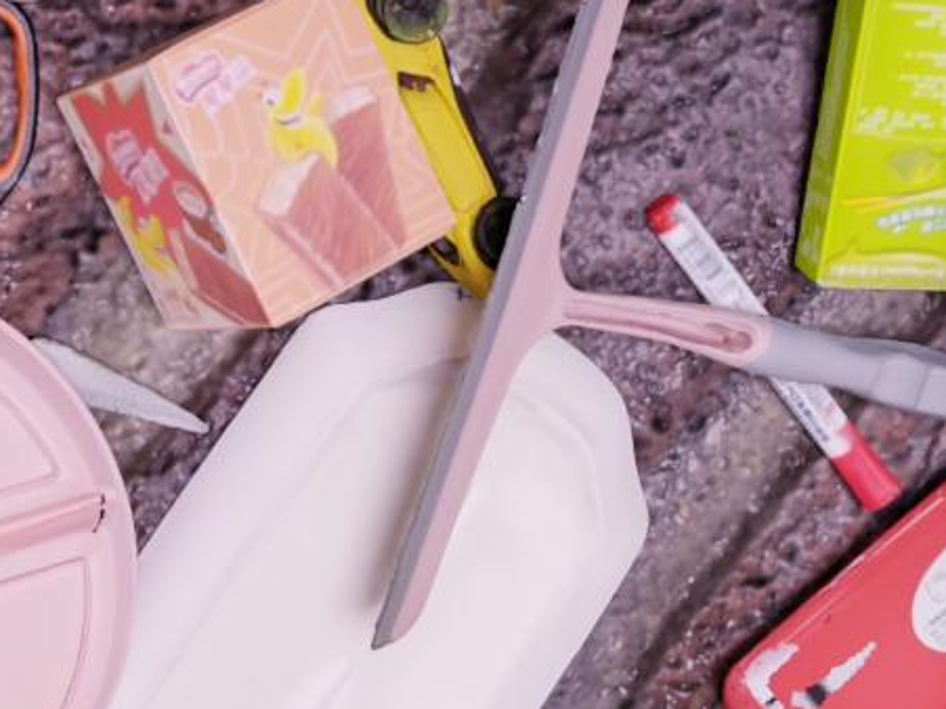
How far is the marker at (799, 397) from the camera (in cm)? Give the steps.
Edge pixels: (655, 198), (888, 505)
Actual size parallel to the image plane ≈ 14.5 cm
Size in the image = √((888 - 655)² + (505 - 198)²) = 385 px
Focal length ≈ 1920 px
Distance = focal length × actual size / size in the image = 1920 × 14.5 / 385 = 72.3 cm
